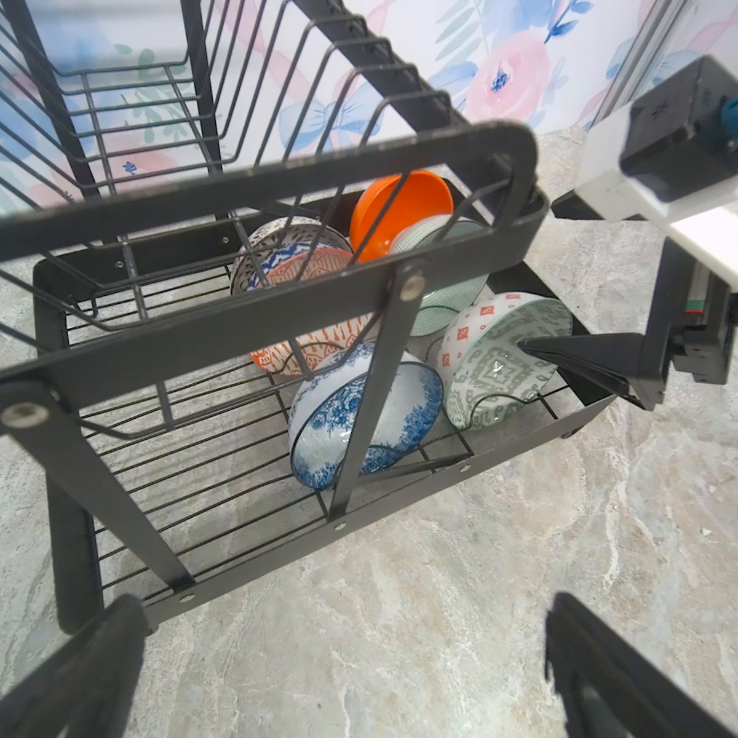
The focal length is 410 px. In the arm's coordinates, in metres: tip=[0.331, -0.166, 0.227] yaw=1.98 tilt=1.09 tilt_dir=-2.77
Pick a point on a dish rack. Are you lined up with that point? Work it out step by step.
Dish rack: pixel (21, 413)
Going straight down, the gripper lands at: (319, 668)
Offset right in the image ≈ -0.070 m
Offset up in the image ≈ 0.032 m
Image right, in the arm's axes = (cos(yaw), sin(yaw)) = (cos(1.98), sin(1.98)) = (-0.398, 0.917)
Image up, in the arm's axes = (-sin(yaw), cos(yaw)) = (-0.917, -0.398)
Move = offset right · image right + offset up · image up = -0.070 · (-0.398, 0.917) + 0.032 · (-0.917, -0.398) = (-0.001, -0.077) m
Target = tip + move = (0.331, -0.166) + (-0.001, -0.077) = (0.330, -0.243) m
Length of the move = √((-0.001)² + (-0.077)²) = 0.077 m
Lined up (within 0.02 m)? 0.077 ≥ 0.02, so no
